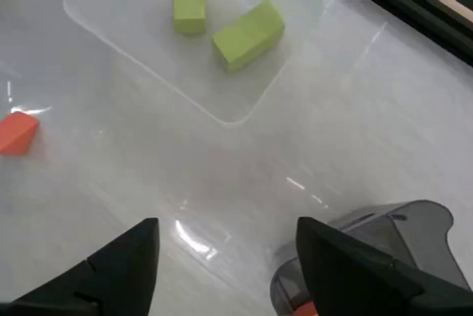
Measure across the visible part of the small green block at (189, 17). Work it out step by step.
Physical size ~ 2.8 cm
Edges: (173, 17), (205, 17)
Size in pixels = 205 - 173 = 32 px
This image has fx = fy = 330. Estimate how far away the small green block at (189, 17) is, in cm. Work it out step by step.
Depth = focal length * physical size / size in pixels = 330 * 2.8 / 32 = 28.9 cm
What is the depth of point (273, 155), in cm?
31.6
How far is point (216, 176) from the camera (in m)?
0.321
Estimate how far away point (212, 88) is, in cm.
32.3
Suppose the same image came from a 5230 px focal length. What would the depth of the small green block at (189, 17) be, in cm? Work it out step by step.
Depth = focal length * physical size / size in pixels = 5230 * 2.8 / 32 = 457.6 cm
